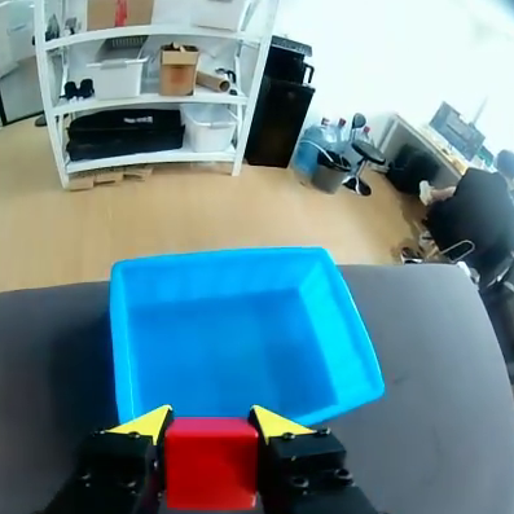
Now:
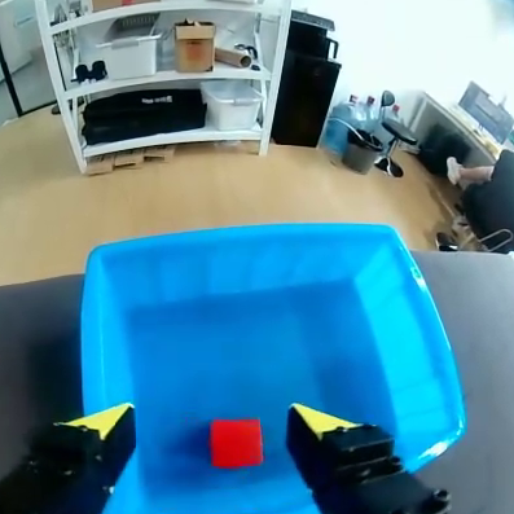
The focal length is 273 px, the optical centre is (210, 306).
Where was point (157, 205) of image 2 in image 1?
[134, 222]
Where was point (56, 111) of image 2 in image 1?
[40, 124]
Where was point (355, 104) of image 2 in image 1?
[326, 126]
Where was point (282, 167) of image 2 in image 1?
[254, 187]
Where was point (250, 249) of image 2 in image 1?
[222, 270]
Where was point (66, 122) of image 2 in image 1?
[52, 137]
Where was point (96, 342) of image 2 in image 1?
[124, 329]
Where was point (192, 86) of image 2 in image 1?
[172, 107]
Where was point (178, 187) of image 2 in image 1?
[154, 205]
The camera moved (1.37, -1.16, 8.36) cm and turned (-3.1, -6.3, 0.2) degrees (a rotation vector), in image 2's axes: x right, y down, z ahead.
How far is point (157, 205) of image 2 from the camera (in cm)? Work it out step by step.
Match in image 1: (134, 222)
Lens distortion: too large to triangulate
Estimated depth: about 122.8 cm
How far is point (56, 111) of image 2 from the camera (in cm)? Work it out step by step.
Match in image 1: (40, 124)
Lens distortion: too large to triangulate
Estimated depth: about 185.0 cm
